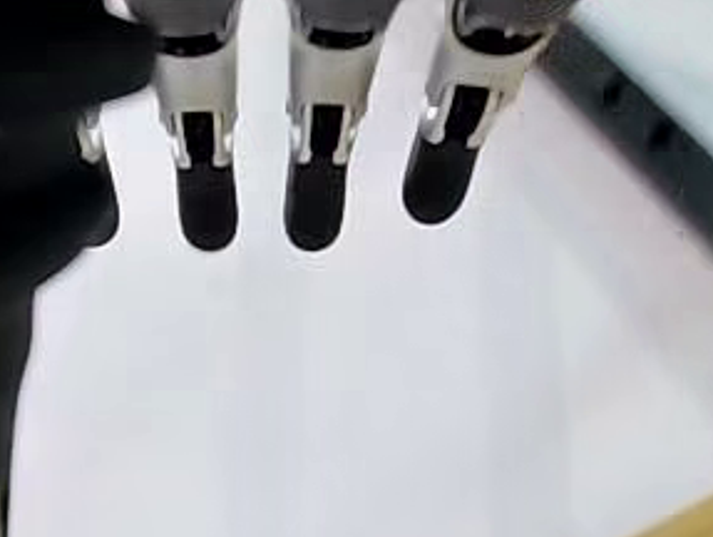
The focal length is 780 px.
From the camera, how far is the spot at pixel (23,530)?
A: 0.091 metres
B: 0.268 metres
C: 0.461 metres
D: 0.156 metres
C

What depth does the camera see the spot at pixel (227,416) at?
A: 1.243 metres
B: 0.458 metres
C: 2.049 metres
D: 0.754 metres
B

Camera-to-spot at pixel (227,269) range?
A: 0.498 metres
B: 0.244 metres
A

depth of the spot at pixel (431,413)
A: 0.852 metres
B: 0.606 metres
C: 0.431 metres
C

What depth would a depth sensor at the camera report for the spot at pixel (252,396)?
A: 1.778 metres
B: 0.721 metres
C: 1.132 metres
D: 0.459 metres
D

